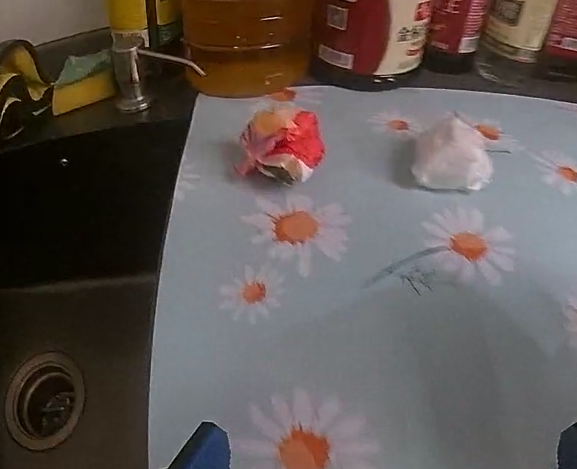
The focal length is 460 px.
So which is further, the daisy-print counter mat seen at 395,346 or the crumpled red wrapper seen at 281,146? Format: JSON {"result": "crumpled red wrapper"}
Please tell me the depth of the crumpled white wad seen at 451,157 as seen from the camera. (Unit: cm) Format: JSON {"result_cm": 28.0}
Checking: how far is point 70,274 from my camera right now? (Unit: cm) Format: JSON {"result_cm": 49.1}
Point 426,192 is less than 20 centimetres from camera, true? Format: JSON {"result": false}
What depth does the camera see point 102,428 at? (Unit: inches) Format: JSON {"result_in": 15.9}
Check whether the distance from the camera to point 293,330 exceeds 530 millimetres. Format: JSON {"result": false}
